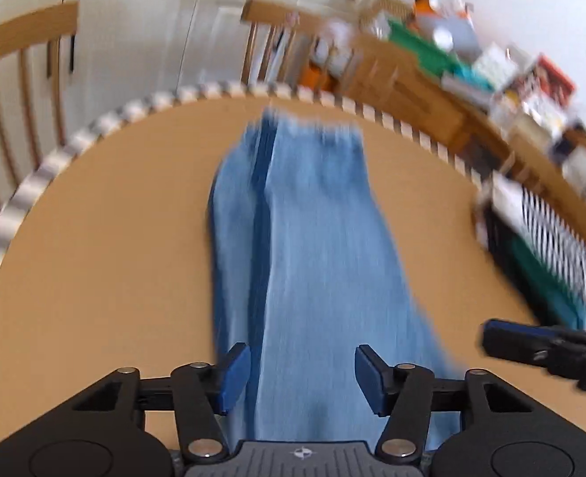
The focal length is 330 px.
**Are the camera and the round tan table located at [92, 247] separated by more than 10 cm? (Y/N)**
Y

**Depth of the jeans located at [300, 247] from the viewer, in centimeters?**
27.2 cm or so.

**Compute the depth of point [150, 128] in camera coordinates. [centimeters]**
Close to 36.2 cm.

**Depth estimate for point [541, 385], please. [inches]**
Somewhere near 12.3 in.

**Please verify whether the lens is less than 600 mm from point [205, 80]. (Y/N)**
N

